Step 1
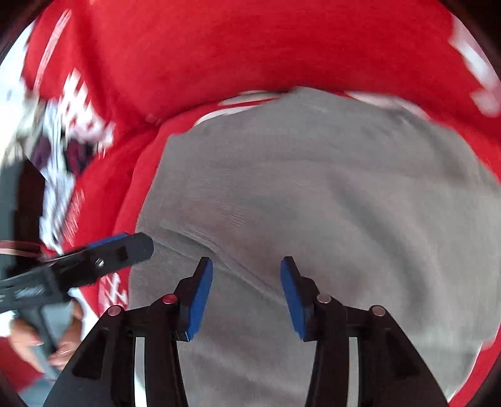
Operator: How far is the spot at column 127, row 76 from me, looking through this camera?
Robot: I'd say 19.3 centimetres.
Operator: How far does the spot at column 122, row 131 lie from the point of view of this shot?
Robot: 34.6 centimetres.
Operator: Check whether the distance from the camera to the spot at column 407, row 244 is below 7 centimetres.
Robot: No
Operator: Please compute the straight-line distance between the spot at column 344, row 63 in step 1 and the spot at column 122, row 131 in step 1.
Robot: roughly 44.5 centimetres
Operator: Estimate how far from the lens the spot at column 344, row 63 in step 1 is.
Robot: Depth: 13.1 centimetres.
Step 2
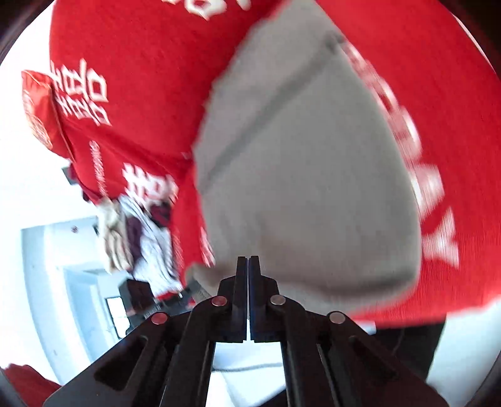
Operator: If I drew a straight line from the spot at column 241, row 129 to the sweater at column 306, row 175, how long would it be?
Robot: About 15.7 centimetres, straight-line.
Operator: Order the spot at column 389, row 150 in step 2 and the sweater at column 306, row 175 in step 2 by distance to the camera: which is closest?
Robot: Closer: the spot at column 389, row 150 in step 2
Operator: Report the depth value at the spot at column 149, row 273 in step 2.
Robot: That's 87.3 centimetres.
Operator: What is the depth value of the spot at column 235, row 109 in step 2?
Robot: Estimated at 30.1 centimetres.
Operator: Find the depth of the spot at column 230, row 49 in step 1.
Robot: Somewhere near 14.7 centimetres.
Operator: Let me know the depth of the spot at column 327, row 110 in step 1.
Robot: About 17.5 centimetres.
